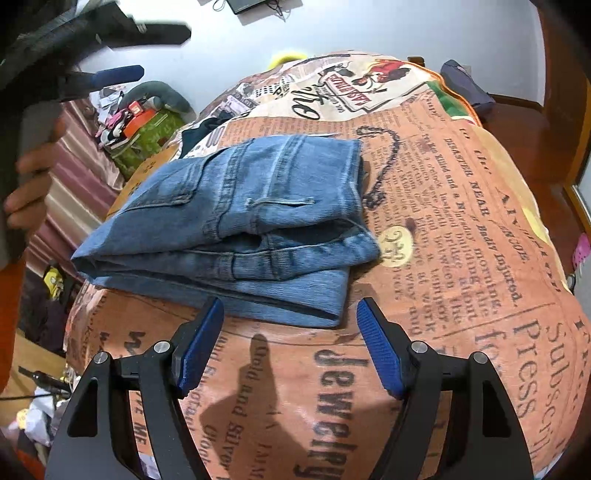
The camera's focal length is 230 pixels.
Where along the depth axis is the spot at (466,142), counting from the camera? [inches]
7in
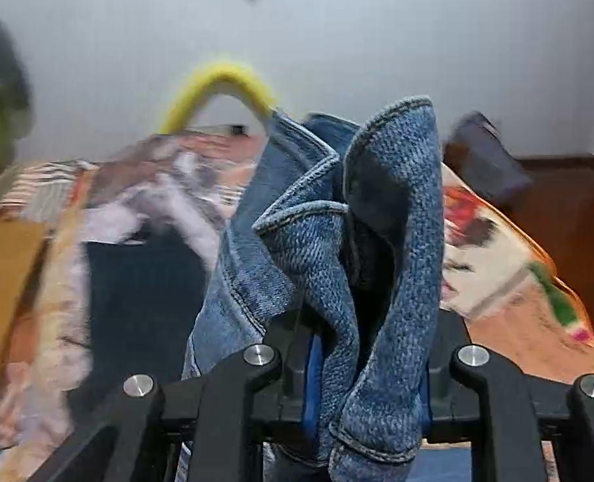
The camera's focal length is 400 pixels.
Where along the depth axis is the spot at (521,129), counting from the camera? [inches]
70in
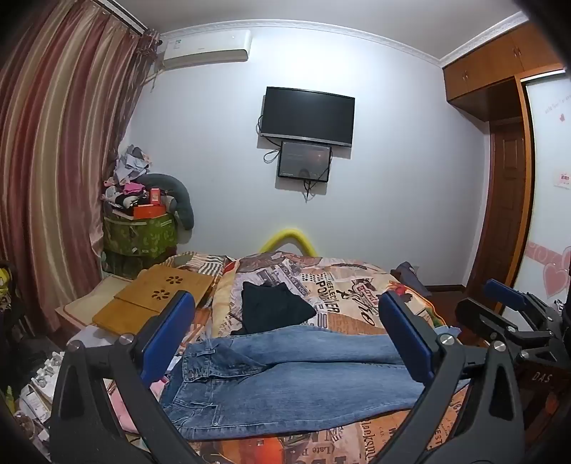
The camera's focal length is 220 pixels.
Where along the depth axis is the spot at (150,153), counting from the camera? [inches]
66in
